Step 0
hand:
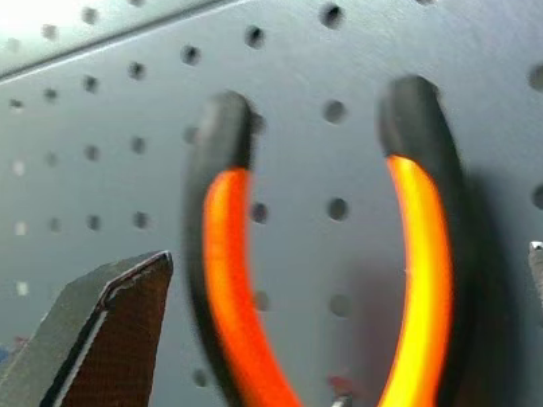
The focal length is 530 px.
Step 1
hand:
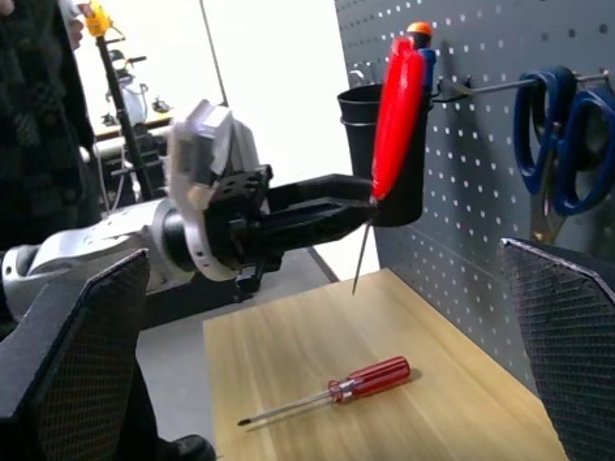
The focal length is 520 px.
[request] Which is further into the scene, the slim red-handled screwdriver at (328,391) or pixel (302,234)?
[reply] My answer is the slim red-handled screwdriver at (328,391).
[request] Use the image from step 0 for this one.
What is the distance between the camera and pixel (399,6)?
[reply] The depth is 149 millimetres.
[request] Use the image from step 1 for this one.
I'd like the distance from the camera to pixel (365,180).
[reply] The camera is 358 millimetres from pixel (365,180).
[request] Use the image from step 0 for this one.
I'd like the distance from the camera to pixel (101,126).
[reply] I'd estimate 223 millimetres.
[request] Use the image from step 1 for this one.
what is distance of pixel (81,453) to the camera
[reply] About 67 millimetres from the camera.
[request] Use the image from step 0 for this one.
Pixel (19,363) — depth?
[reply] I'd say 66 millimetres.
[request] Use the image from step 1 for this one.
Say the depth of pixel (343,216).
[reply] It's about 324 millimetres away.
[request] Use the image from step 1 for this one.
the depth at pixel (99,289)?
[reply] 76 millimetres.
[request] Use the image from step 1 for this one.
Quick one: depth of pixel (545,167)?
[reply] 318 millimetres or so.
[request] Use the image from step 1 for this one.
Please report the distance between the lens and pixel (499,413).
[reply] Depth: 469 millimetres.
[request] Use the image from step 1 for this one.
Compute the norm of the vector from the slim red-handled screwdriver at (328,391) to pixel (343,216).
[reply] I'd say 275 millimetres.
